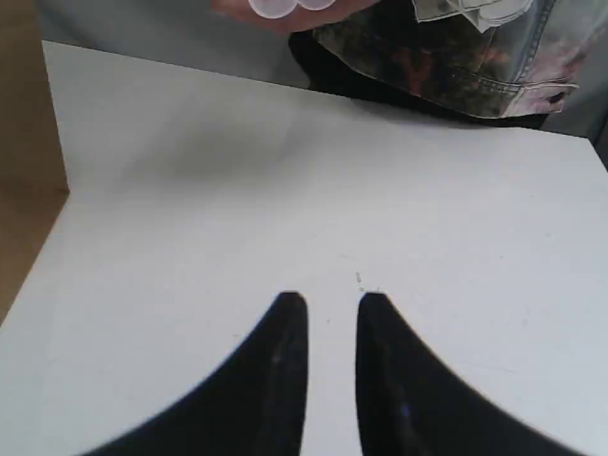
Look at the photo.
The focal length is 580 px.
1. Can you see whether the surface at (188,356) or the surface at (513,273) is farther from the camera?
The farther one is the surface at (513,273).
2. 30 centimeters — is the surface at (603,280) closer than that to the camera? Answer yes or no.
No
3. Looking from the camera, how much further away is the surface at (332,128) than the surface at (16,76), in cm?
The surface at (332,128) is 26.2 centimeters farther back.
